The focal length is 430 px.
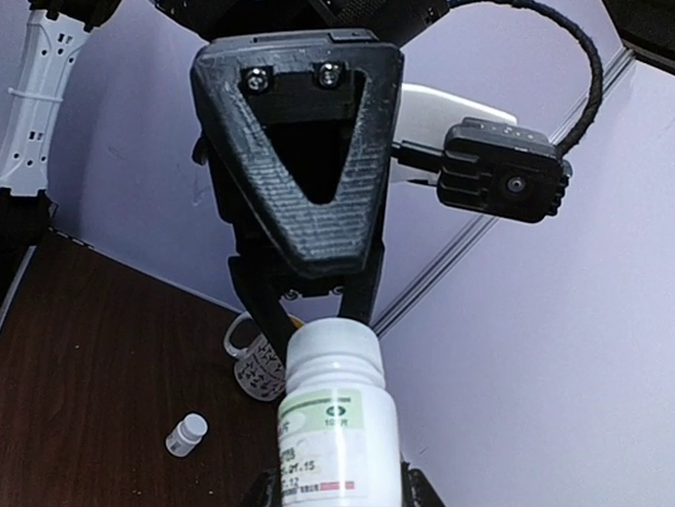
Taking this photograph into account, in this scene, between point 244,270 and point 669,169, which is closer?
point 244,270

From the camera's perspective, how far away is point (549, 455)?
22.94 inches

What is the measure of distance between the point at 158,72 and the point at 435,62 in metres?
0.442

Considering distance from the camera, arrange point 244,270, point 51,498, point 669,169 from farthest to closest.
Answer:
point 669,169
point 51,498
point 244,270

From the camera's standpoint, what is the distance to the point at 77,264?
56.6 cm

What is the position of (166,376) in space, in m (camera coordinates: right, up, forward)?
(-0.236, -0.169, 0.543)

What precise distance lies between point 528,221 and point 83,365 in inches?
20.09

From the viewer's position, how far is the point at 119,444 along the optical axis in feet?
1.343

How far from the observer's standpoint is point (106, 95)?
54.4cm

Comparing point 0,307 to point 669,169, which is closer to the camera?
point 0,307

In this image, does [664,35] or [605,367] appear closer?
[605,367]

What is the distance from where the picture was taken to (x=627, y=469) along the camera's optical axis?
1.569ft

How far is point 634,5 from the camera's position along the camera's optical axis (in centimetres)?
214.2

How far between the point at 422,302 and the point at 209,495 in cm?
63.7

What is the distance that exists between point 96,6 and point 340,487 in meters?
0.447

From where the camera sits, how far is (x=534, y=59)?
69.6cm

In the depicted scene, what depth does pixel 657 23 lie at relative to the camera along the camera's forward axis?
1.954 m

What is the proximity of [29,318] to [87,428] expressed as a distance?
163 mm

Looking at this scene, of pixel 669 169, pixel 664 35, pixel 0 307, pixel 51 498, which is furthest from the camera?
pixel 664 35

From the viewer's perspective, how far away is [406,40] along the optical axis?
0.211 meters

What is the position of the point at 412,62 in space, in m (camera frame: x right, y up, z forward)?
(0.123, 0.313, 0.647)

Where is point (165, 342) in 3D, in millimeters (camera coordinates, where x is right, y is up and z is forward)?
(-254, -131, 589)

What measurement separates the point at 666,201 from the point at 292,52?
0.759 meters
